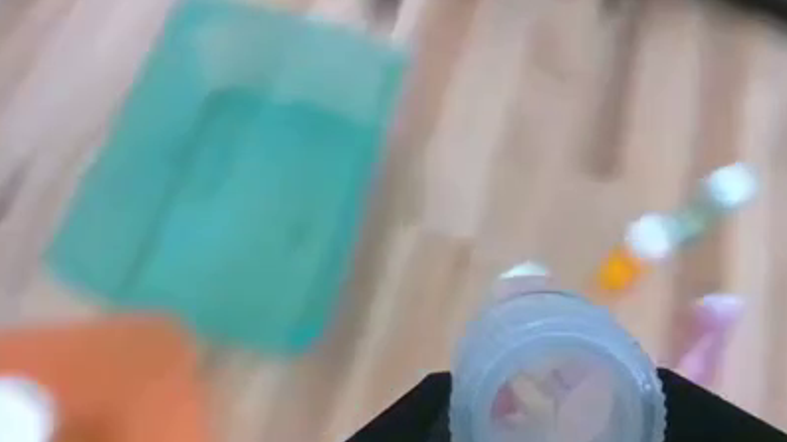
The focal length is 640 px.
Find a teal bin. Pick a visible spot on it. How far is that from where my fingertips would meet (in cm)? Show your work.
Where the fingertips would meet: pixel (547, 400), depth ≈ 11.0 cm
Teal bin: pixel (215, 213), depth ≈ 38.0 cm
Ahead = object depth - fingertip depth = 38.0 - 11.0 = 27.0 cm
Right of the fingertips ≈ -17.2 cm
Down from the fingertips ≈ -6.3 cm
Straight-line distance = √(ahead² + right² + down²) = √(27.0² + (-17.2)² + (-6.3)²) = 32.6 cm
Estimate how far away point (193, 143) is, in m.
0.392
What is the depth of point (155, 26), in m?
0.417
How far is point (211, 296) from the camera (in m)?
0.362
